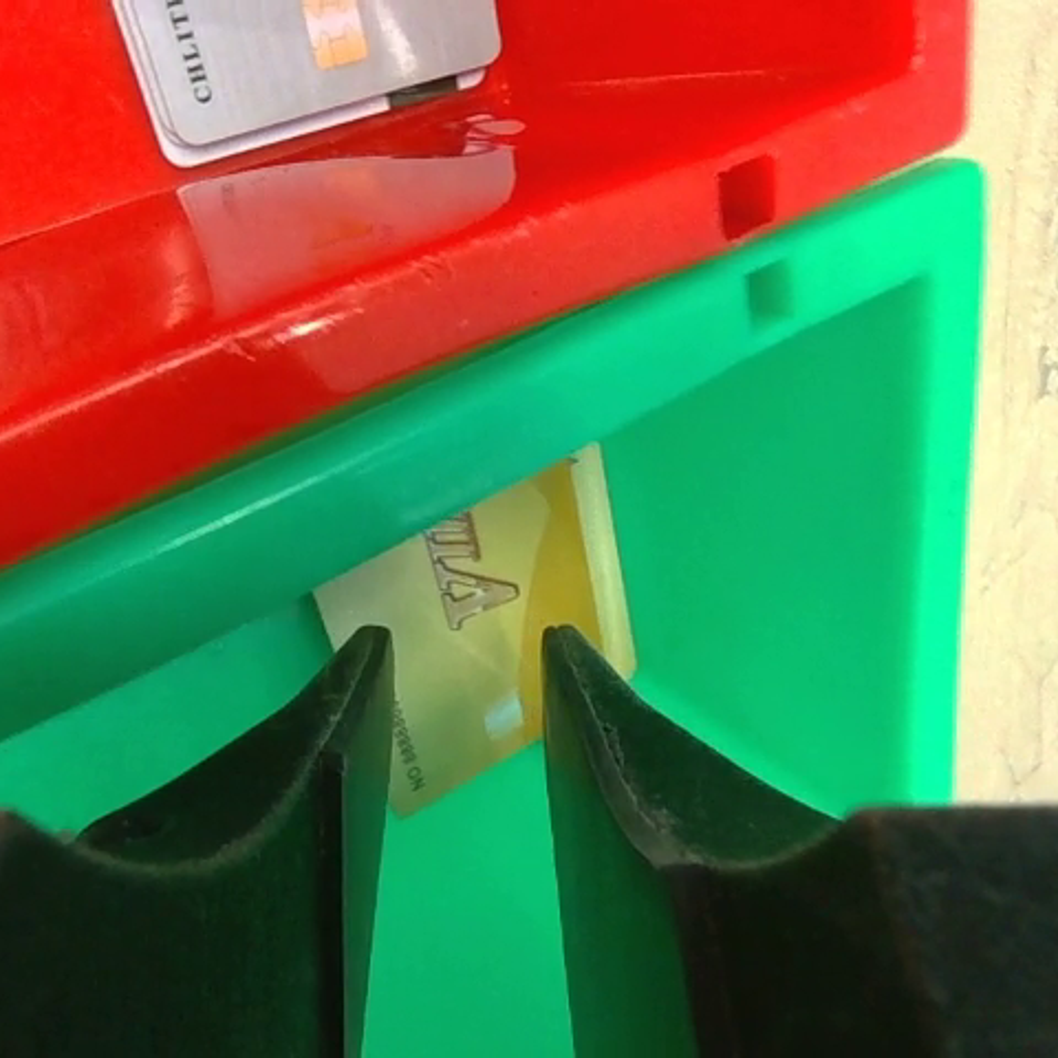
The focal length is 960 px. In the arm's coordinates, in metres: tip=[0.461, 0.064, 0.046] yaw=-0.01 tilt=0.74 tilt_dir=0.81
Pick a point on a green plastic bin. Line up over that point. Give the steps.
Green plastic bin: at (772, 594)
Where the gripper would land: (398, 591)
Error right in the image: about 0.048 m
Error up in the image: about 0.003 m
Image right, in the arm's axes = (cos(yaw), sin(yaw)) = (cos(-0.01), sin(-0.01)) = (1.000, -0.010)
Image up, in the arm's axes = (-sin(yaw), cos(yaw)) = (0.010, 1.000)
Move = error right * image right + error up * image up = 0.048 * (1.000, -0.010) + 0.003 * (0.010, 1.000) = (0.048, 0.003) m
New position = tip + move = (0.461, 0.064) + (0.048, 0.003) = (0.509, 0.067) m
Length of the move = sqrt(0.048^2 + 0.003^2) = 0.048 m
Lined up already (within 0.02 m)? 0.048 >= 0.02, so no
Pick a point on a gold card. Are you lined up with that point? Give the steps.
Gold card: at (508, 574)
Where the gripper would land: (398, 591)
Error right in the image: about 0.023 m
Error up in the image: about -0.002 m
Image right, in the arm's axes = (cos(yaw), sin(yaw)) = (cos(-0.01), sin(-0.01)) = (1.000, -0.010)
Image up, in the arm's axes = (-sin(yaw), cos(yaw)) = (0.010, 1.000)
Move = error right * image right + error up * image up = 0.023 * (1.000, -0.010) + (-0.002) * (0.010, 1.000) = (0.023, -0.002) m
New position = tip + move = (0.461, 0.064) + (0.023, -0.002) = (0.484, 0.062) m
Length of the move = sqrt(0.023^2 + (-0.002)^2) = 0.023 m
Lined up (within 0.02 m)? 0.023 >= 0.02, so no
